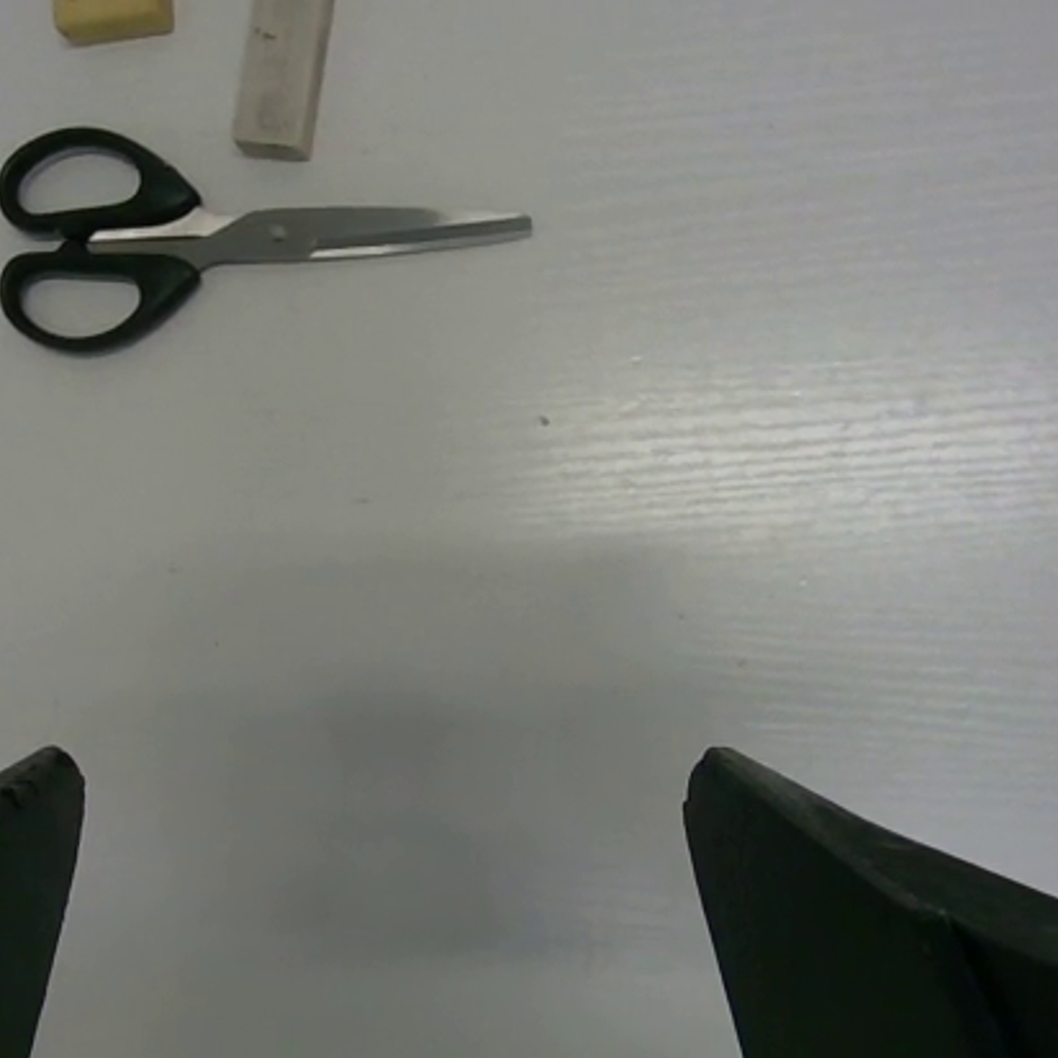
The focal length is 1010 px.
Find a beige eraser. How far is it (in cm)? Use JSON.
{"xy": [283, 73], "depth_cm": 27.6}
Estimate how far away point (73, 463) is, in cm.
30.8
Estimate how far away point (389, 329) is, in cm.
28.5
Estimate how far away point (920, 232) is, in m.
0.256
